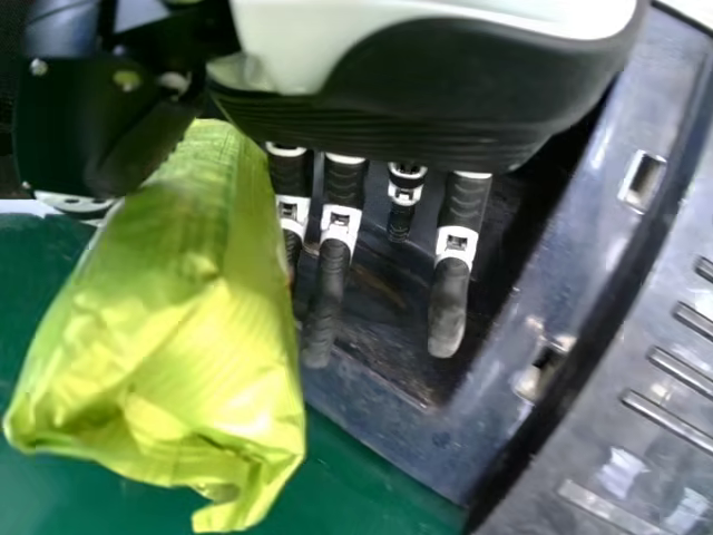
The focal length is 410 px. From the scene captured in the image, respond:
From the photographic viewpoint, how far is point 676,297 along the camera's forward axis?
134 millimetres

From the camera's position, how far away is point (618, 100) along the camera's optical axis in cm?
15.6

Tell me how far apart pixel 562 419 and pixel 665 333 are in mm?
52

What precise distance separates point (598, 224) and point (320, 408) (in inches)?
6.53

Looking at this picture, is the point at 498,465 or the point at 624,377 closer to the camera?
the point at 624,377

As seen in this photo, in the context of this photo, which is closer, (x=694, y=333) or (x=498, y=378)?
(x=694, y=333)

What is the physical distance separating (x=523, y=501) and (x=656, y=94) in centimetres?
18.2

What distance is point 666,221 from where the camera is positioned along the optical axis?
0.450ft

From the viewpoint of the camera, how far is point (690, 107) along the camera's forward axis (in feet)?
0.47

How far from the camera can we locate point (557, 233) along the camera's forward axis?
17.1 cm

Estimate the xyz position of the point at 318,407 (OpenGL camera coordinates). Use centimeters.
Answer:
(-3.7, -7.9, -21.5)

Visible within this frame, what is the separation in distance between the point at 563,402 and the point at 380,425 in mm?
94

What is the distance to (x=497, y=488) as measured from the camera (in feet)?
0.56

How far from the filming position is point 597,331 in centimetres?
15.4

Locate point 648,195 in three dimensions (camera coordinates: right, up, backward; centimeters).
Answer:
(11.0, 2.8, -15.4)

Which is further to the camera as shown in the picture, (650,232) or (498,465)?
(498,465)

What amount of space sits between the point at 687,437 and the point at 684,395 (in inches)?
0.75

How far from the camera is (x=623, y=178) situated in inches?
6.23

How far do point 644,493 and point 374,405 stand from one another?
5.26 inches

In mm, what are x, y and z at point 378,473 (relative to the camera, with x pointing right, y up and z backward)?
(-5, -108, -197)

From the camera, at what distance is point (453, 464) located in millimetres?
194
